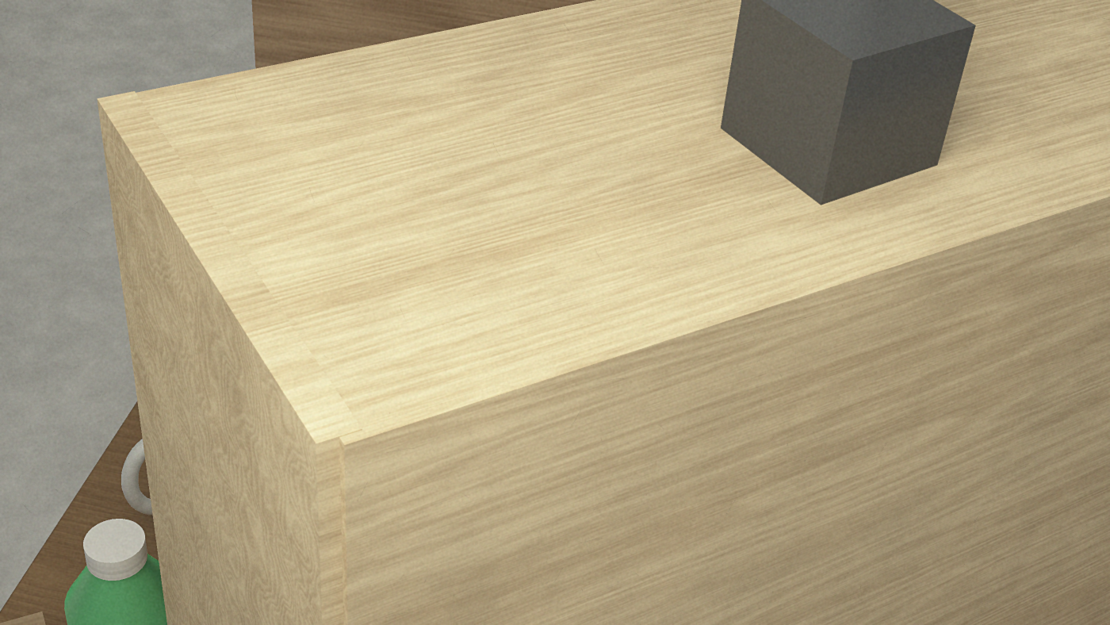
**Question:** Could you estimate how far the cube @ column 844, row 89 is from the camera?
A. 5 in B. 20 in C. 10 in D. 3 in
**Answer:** B

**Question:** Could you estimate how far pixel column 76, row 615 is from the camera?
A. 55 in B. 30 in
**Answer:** B

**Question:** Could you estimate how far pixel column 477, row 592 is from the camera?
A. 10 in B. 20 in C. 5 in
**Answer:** B

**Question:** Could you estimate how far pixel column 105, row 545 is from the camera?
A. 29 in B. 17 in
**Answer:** A

